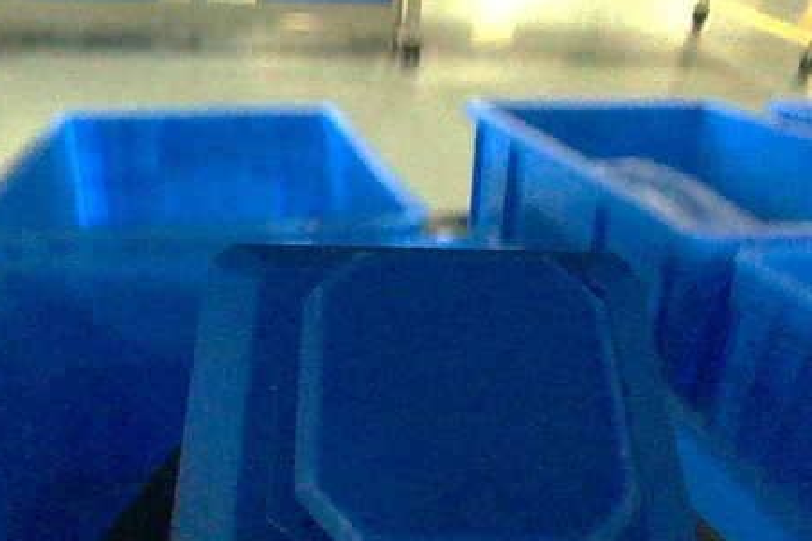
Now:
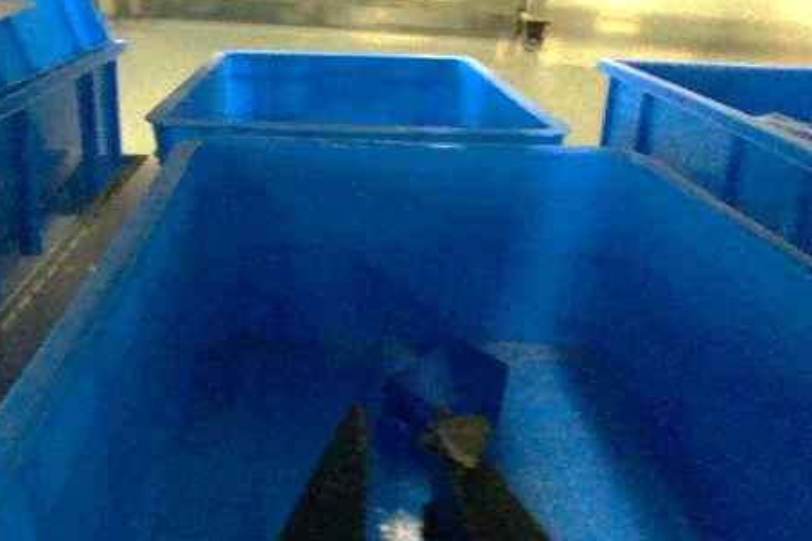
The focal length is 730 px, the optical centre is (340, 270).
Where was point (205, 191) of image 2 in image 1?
[14, 324]
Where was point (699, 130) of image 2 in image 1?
[565, 187]
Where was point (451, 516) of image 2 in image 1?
on the gripper
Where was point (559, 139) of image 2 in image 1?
[413, 231]
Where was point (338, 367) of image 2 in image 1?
hidden
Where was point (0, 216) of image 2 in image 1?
out of view
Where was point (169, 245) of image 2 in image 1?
out of view
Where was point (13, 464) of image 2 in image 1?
out of view
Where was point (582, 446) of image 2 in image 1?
out of view
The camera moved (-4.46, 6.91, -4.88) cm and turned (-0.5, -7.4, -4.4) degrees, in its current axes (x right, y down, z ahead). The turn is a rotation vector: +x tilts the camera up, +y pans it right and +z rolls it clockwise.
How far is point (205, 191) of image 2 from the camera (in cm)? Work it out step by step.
Same point in image 1: (14, 324)
Lens distortion: small
Without the rotation = (14, 324) rotated by (0.5, 7.4, 4.4) degrees = (119, 295)
Parallax in y = 295 - 191 = 104 px
Pixels from centre = 295 - 270 = 25 px
Depth = (focal length · move down - pixels from centre · move ahead) / parallax = (730 · 6.91 - 25 · (-4.88)) / 104 = (5044.3 - (-122)) / 104 = 5166.3 / 104 = 49.7 cm
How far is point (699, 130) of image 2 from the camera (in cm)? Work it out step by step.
Same point in image 1: (565, 187)
Lens distortion: small
Without the rotation = (565, 187) rotated by (0.5, 7.4, 4.4) degrees = (680, 198)
Parallax in y = 198 - 130 = 68 px
Pixels from centre = 198 - 270 = -72 px
Depth = (focal length · move down - pixels from centre · move ahead) / parallax = (730 · 6.91 - (-72) · (-4.88)) / 68 = (5044.3 - 351.36) / 68 = 4692.94 / 68 = 69.0 cm
